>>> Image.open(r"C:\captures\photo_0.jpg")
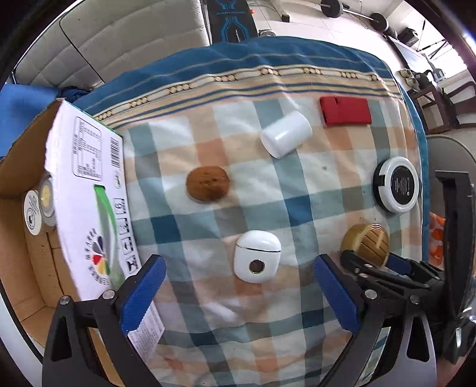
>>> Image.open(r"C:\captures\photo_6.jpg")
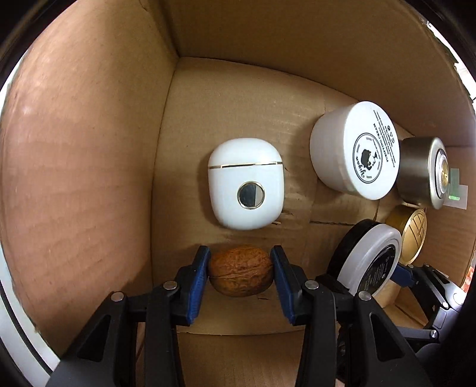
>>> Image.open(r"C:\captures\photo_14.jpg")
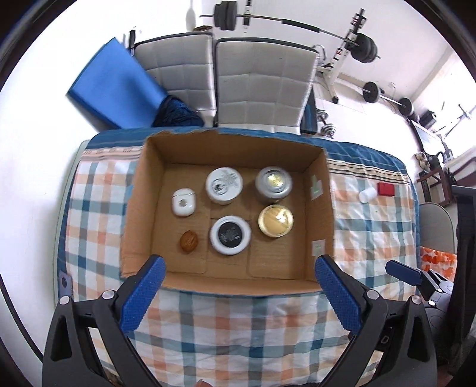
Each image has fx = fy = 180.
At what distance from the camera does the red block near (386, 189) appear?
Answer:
Approximately 38.9 cm.
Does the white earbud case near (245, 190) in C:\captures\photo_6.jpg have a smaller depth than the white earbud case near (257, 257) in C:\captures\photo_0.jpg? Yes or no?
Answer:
Yes.
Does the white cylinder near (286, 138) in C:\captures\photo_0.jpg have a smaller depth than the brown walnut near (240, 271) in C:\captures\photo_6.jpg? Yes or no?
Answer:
No.
